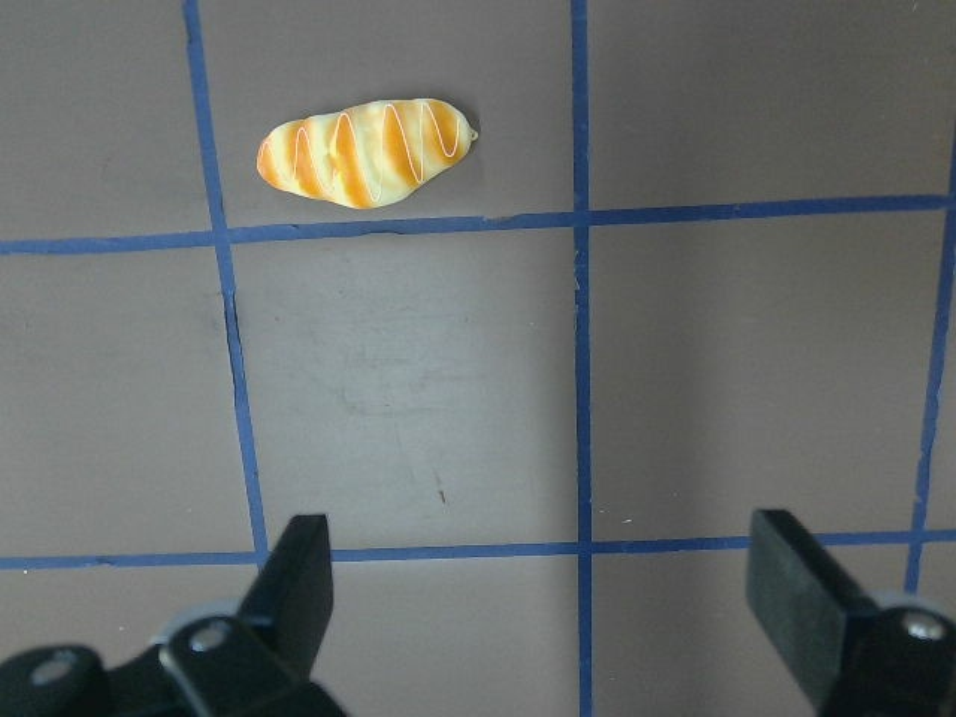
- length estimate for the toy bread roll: 13 cm
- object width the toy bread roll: 6 cm
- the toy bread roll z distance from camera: 41 cm
